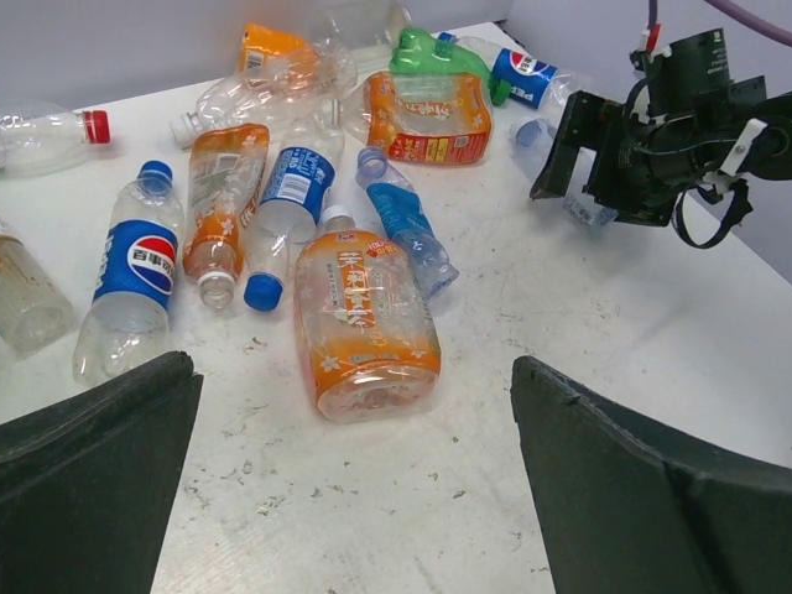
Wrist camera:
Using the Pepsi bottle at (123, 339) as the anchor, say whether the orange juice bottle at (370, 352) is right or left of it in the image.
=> right
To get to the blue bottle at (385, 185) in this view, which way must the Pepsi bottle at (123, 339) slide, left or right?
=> right
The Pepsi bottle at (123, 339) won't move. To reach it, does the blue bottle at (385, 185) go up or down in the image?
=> down
